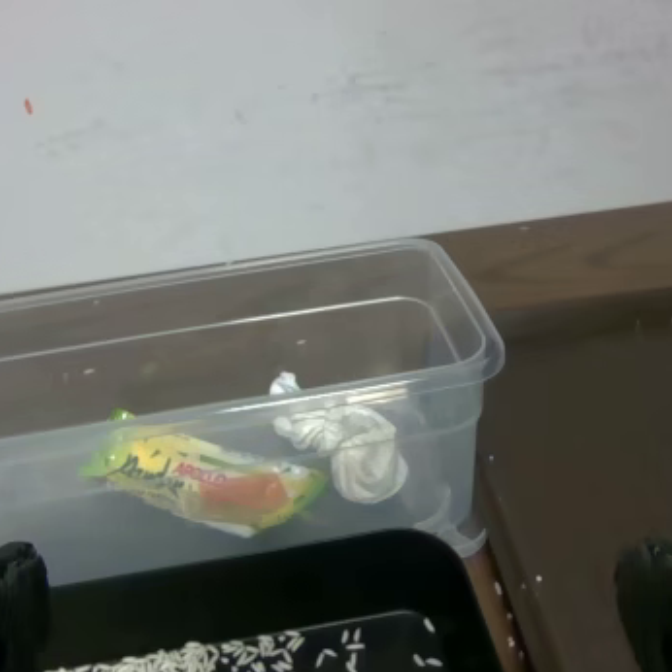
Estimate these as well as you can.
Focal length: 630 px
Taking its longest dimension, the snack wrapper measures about 3.5 inches.
